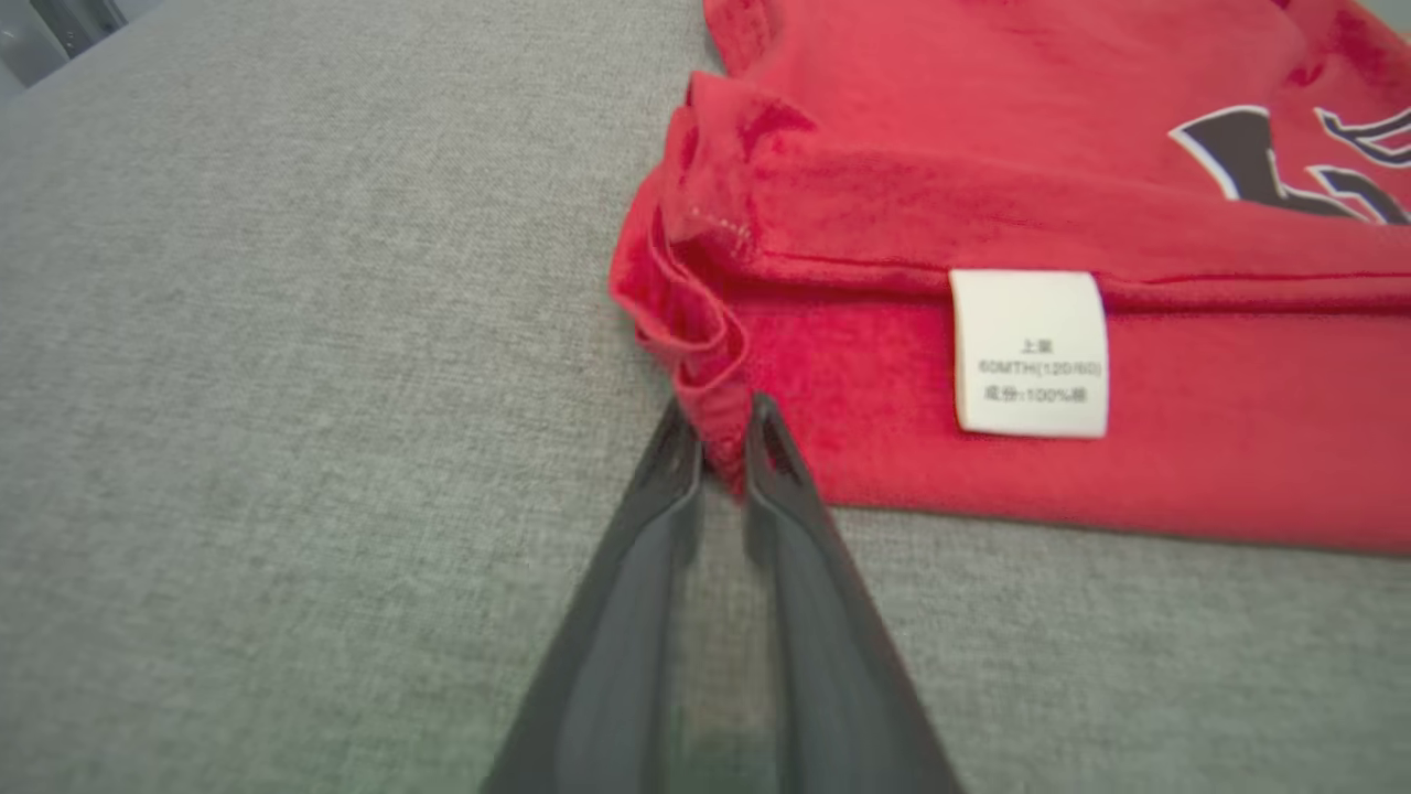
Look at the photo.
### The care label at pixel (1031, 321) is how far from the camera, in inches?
Roughly 3.8 in.

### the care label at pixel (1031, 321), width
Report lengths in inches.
Approximately 1.0 in.

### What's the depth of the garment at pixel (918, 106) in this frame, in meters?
The depth is 0.156 m.

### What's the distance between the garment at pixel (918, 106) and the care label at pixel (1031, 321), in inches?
Looks like 3.5 in.

